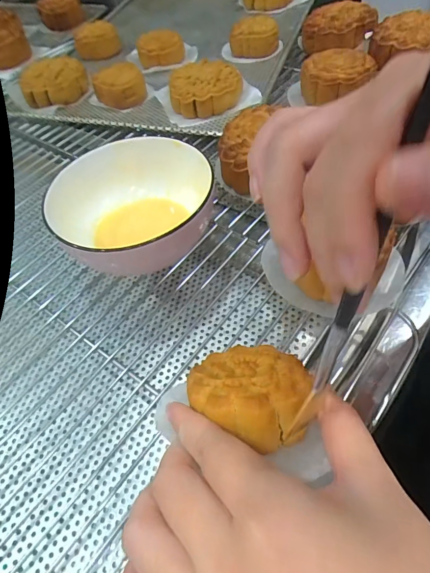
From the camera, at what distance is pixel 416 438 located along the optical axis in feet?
1.014

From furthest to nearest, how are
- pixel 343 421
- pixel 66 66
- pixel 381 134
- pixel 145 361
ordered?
pixel 66 66, pixel 145 361, pixel 343 421, pixel 381 134

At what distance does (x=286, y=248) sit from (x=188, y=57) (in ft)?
1.647

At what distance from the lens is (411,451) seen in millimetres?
307

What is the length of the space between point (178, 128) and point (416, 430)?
0.357m

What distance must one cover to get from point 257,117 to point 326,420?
0.265 metres

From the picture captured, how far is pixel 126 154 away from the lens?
0.300m

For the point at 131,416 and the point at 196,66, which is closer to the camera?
the point at 131,416

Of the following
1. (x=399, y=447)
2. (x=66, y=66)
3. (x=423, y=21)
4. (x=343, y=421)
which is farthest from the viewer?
(x=66, y=66)

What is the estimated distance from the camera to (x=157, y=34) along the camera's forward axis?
51.6 cm

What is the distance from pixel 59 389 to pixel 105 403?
38 millimetres

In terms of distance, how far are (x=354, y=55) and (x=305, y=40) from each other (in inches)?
4.36

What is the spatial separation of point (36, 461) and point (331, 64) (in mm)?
426

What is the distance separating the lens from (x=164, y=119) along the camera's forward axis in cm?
42.9

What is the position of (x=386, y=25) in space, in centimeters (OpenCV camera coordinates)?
(18.6, -28.3, 42.4)

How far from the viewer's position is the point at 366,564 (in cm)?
11.5

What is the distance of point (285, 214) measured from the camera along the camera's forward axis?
0.471ft

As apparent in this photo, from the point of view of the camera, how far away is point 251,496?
0.126 meters

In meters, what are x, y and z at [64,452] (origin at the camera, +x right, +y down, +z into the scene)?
(-0.096, 0.106, 0.249)

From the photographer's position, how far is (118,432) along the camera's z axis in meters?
0.252

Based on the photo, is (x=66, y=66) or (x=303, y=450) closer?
(x=303, y=450)

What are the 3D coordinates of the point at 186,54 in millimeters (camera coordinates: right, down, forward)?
(-40, -321, 540)

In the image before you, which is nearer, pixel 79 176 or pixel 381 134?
pixel 381 134
